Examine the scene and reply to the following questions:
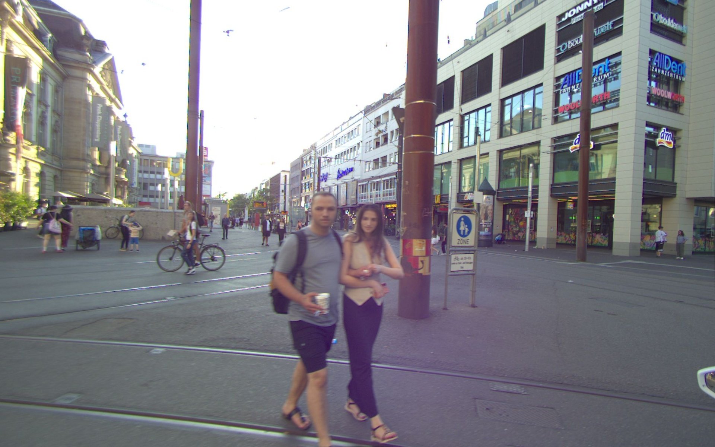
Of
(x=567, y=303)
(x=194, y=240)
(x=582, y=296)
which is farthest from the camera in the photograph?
(x=194, y=240)

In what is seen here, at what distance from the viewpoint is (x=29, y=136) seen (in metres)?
35.2

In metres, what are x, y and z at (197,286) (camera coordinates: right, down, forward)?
(-3.40, 1.21, 7.69)

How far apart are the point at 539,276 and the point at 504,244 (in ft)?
58.5

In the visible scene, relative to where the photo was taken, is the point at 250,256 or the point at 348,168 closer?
the point at 250,256

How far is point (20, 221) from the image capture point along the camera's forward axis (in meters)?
21.0

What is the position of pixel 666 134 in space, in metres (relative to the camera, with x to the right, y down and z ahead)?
(19.68, -5.65, 23.58)

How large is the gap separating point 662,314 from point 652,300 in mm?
1827

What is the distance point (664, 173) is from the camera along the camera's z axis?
82.2ft

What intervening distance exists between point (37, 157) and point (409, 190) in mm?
46485

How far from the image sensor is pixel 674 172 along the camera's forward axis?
80.3 feet

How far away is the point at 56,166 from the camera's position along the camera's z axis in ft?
139

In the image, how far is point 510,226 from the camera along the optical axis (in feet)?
122

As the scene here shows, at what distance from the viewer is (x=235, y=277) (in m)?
8.89

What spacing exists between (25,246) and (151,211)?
838cm

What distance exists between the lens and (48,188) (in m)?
40.2

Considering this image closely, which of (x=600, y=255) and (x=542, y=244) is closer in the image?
(x=600, y=255)

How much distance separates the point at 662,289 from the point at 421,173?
903 cm

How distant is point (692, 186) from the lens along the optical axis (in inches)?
949

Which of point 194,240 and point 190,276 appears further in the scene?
point 194,240

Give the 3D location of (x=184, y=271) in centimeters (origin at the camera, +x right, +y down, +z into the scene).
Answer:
(-449, 111, 939)

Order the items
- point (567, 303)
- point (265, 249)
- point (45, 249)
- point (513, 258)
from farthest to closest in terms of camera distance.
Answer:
point (513, 258) > point (265, 249) > point (45, 249) > point (567, 303)

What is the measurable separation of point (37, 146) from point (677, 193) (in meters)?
55.9
